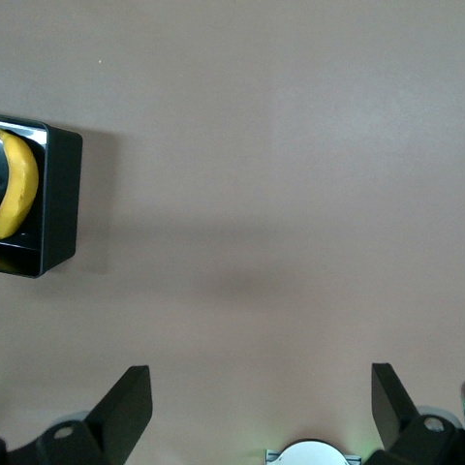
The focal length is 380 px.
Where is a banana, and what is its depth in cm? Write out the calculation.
Pixel: (17, 190)
Edges: (13, 233), (17, 135)
Apparent size = sqrt((17 - 13)**2 + (233 - 135)**2) = 98 px
Physical size ~ 16.3 cm
Distance from the camera = focal length * physical size / apparent size = 380 * 16.3 / 98 = 63.2 cm
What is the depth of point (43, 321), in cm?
70.3
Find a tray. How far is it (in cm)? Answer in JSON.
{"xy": [59, 203], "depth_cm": 58.3}
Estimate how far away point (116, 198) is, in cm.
65.0
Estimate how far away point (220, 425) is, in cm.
71.7
